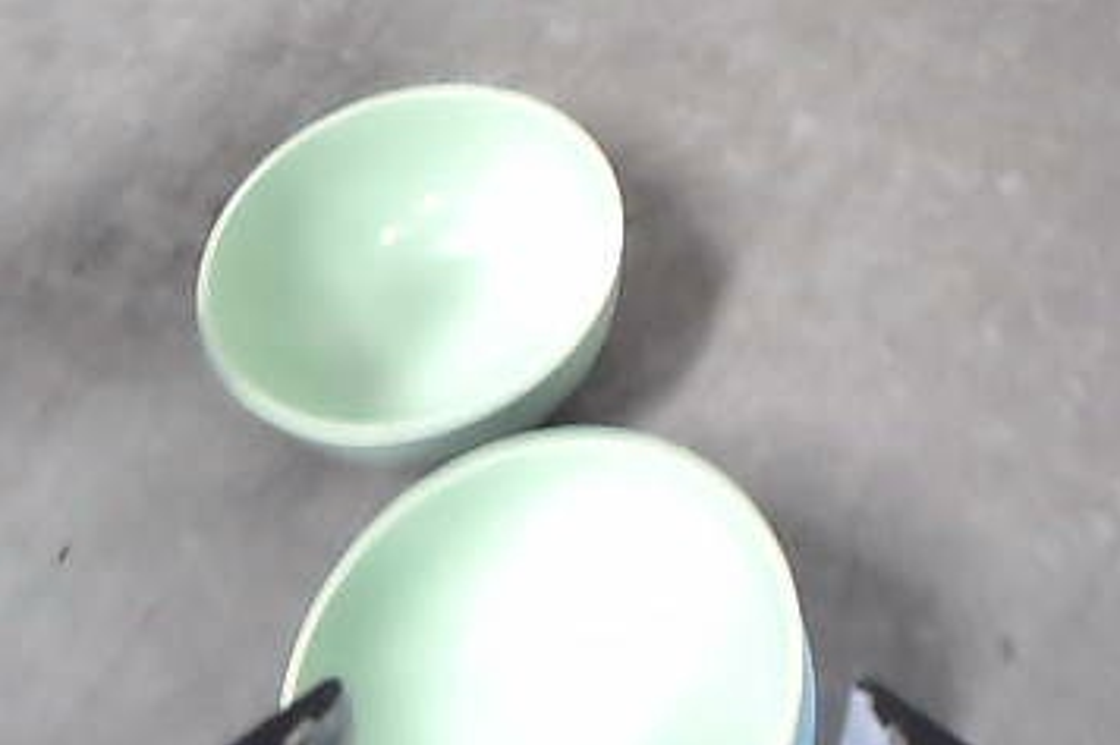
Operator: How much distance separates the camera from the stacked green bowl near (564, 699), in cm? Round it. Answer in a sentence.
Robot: The range from the camera to the stacked green bowl near (564, 699) is 39cm.
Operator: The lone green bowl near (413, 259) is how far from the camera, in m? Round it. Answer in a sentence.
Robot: The distance from the camera to the lone green bowl near (413, 259) is 0.50m.
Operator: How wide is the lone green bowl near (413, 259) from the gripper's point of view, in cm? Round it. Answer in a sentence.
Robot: The lone green bowl near (413, 259) has a width of 14cm.
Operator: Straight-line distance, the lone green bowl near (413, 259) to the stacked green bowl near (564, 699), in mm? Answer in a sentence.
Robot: In the real scene, the lone green bowl near (413, 259) and the stacked green bowl near (564, 699) are separated by 181mm, point to point.
